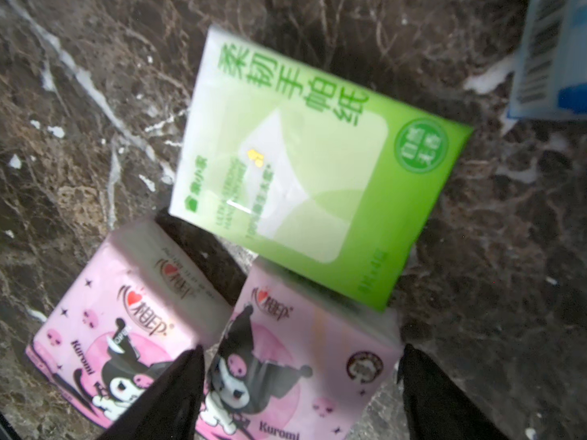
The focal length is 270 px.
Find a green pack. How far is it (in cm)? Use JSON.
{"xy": [313, 167], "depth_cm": 7.2}
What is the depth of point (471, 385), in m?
0.104
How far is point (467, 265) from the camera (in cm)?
9.6
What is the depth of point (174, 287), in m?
0.100
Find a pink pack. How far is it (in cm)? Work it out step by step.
Location: (293, 324)
Endpoints: (219, 344), (370, 401)
Size in the image = √((370 - 219)² + (401 - 344)²) = 161 px
Physical size ≈ 5.2 cm
Distance = focal length · physical size / size in the image = 270 · 5.2 / 161 = 8.7 cm
